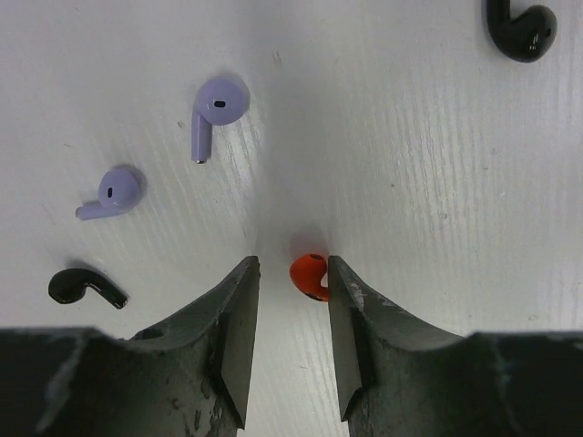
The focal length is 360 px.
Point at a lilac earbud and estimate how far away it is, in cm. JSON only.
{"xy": [221, 102], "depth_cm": 11.8}
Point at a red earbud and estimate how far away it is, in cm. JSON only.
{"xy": [308, 269], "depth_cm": 14.8}
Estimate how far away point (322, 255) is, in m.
0.15
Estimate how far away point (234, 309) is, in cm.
9.0
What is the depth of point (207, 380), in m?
0.06
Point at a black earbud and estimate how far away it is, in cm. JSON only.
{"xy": [525, 36], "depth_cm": 10.6}
